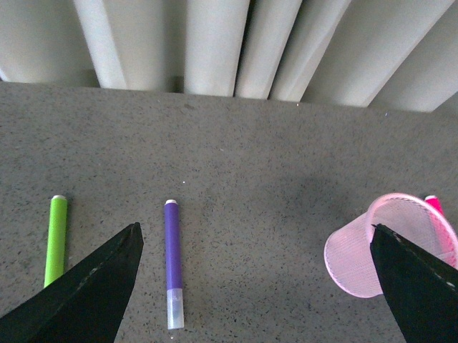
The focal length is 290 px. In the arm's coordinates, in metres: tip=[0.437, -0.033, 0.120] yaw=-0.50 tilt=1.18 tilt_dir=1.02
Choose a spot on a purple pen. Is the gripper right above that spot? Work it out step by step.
Purple pen: pixel (172, 258)
Spot straight below the gripper: (204, 332)
Error right in the image: about -0.038 m
Error up in the image: about 0.066 m
Image right, in the arm's axes = (cos(yaw), sin(yaw)) = (cos(-0.50), sin(-0.50)) = (0.878, -0.479)
Image up, in the arm's axes = (-sin(yaw), cos(yaw)) = (0.479, 0.878)
Move = error right * image right + error up * image up = -0.038 * (0.878, -0.479) + 0.066 * (0.479, 0.878) = (-0.002, 0.076) m
Target = tip + move = (0.437, -0.033) + (-0.002, 0.076) = (0.435, 0.043) m
Distance to move = sqrt((-0.002)^2 + 0.076^2) = 0.076 m
Lined up (within 0.02 m)? 0.076 >= 0.02, so no
